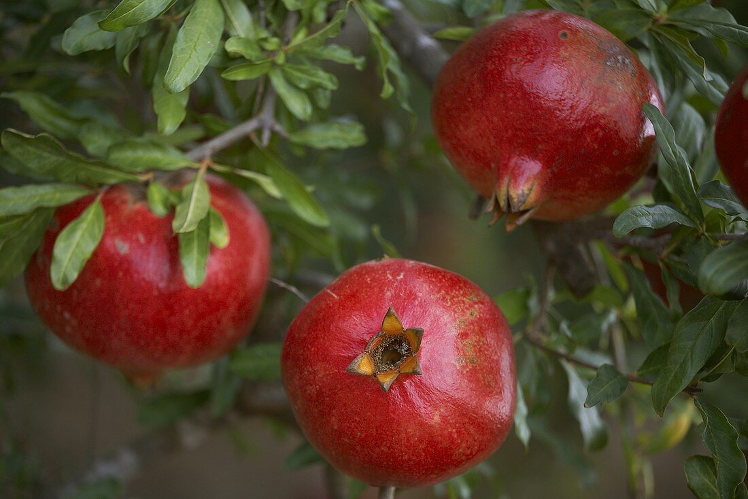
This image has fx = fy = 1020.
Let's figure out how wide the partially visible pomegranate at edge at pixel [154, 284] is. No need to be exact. 99 mm
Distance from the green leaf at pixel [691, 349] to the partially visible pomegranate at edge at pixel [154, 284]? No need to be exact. 209 mm
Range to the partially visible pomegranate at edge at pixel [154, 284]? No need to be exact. 414 mm
